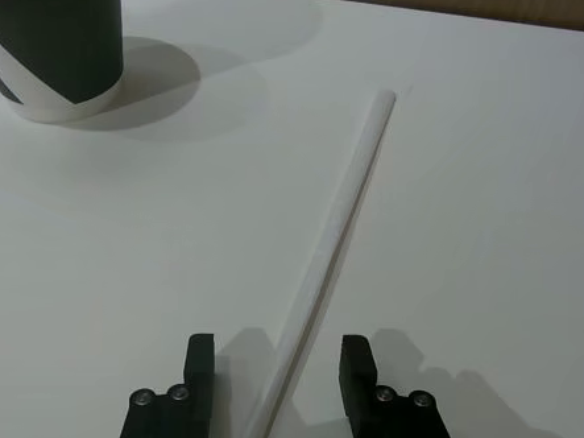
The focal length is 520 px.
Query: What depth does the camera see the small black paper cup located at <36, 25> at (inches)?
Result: 8.5in
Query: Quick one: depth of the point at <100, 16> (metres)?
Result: 0.233m
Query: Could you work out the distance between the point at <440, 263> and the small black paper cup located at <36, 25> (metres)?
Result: 0.198m
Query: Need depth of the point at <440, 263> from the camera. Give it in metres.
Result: 0.219m
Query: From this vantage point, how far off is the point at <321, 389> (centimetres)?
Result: 17.5cm
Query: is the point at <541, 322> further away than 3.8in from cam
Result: yes
